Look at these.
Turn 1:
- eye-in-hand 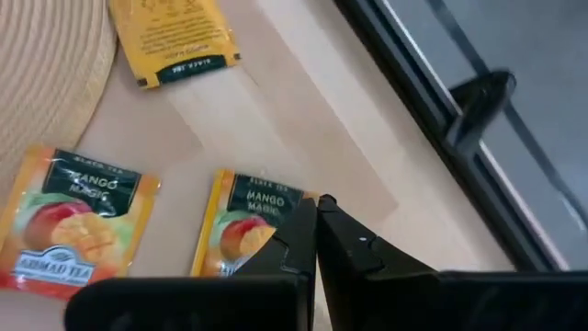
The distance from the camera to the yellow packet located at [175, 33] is 18.8 cm.
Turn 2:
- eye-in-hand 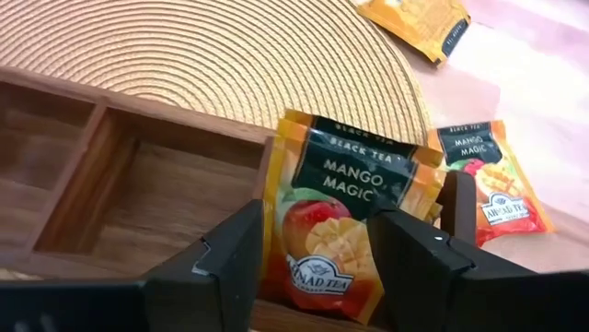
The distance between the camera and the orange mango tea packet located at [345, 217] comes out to 11.8 cm.
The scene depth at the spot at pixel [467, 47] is 23.2 cm.
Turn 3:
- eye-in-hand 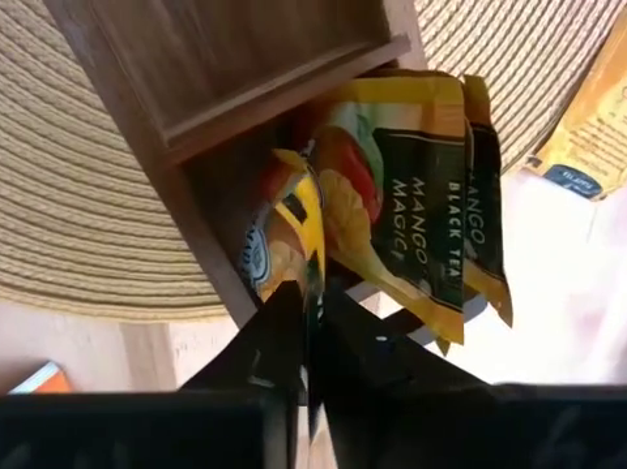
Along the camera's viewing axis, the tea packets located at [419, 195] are 11.0 cm out.
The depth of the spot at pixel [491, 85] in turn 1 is 22.4 cm.
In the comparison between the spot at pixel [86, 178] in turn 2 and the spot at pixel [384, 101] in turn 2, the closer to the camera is the spot at pixel [86, 178] in turn 2.
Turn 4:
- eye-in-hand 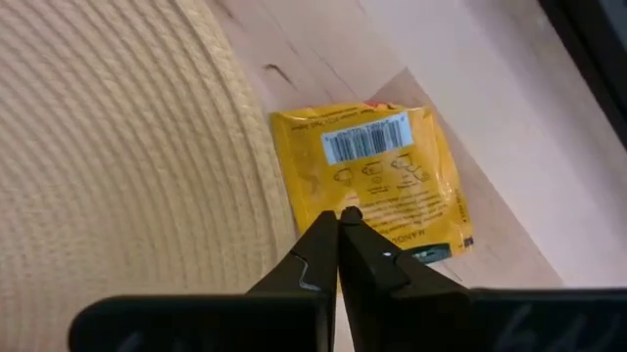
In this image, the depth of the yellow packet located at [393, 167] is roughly 12.3 cm.
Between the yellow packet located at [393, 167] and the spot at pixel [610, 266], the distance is 12.4 cm.
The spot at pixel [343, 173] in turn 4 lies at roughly 12.1 cm from the camera.
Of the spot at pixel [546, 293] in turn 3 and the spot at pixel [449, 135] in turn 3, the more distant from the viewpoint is the spot at pixel [546, 293] in turn 3.
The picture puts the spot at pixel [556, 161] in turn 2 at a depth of 20.7 cm.
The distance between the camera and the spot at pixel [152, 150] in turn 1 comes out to 18.4 cm.
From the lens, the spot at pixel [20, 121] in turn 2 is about 16.0 cm away.
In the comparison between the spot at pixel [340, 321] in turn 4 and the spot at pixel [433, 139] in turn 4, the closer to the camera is the spot at pixel [433, 139] in turn 4.
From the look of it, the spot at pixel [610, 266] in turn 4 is 15.1 cm from the camera.
